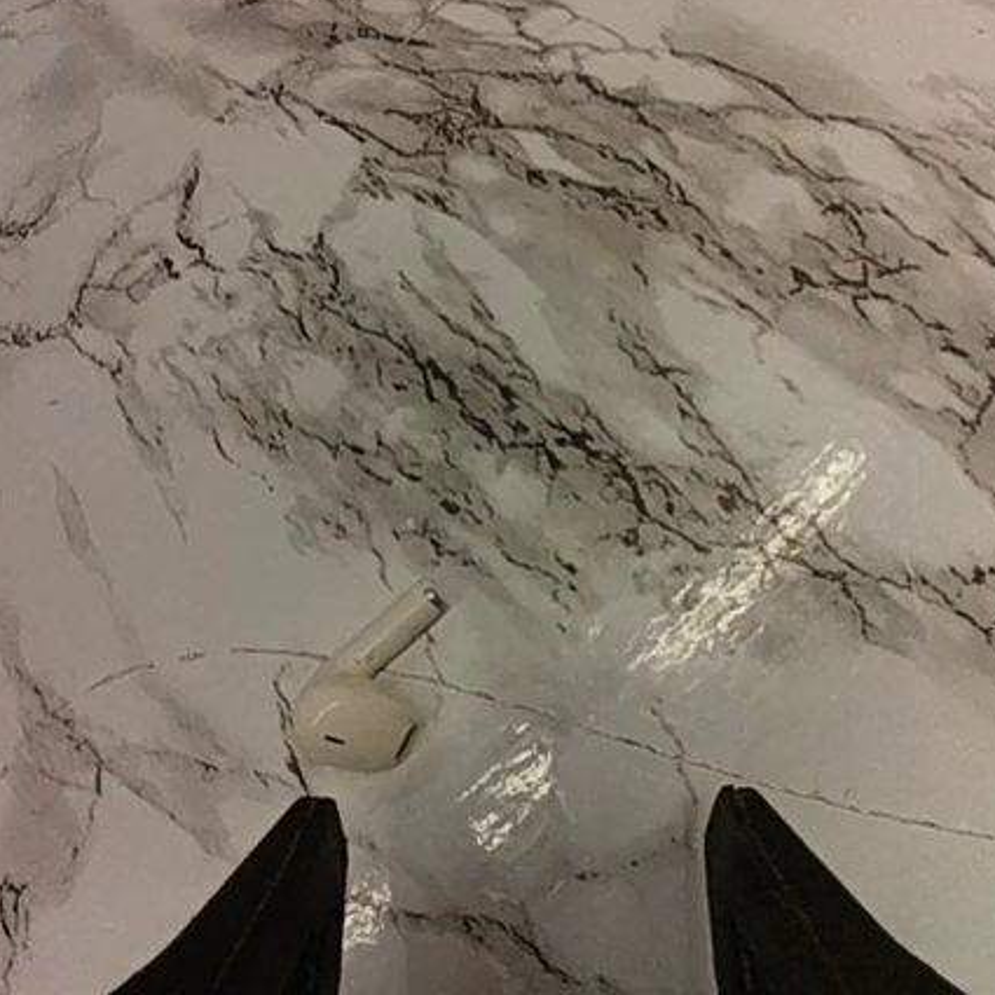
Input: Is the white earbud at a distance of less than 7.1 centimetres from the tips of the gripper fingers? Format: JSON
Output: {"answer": true}
